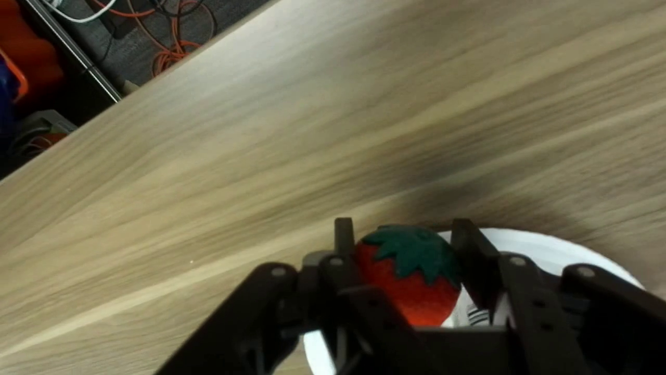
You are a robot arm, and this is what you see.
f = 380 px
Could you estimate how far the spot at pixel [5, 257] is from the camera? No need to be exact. 0.31 m
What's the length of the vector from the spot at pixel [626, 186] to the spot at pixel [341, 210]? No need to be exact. 0.15 m
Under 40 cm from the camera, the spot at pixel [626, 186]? yes
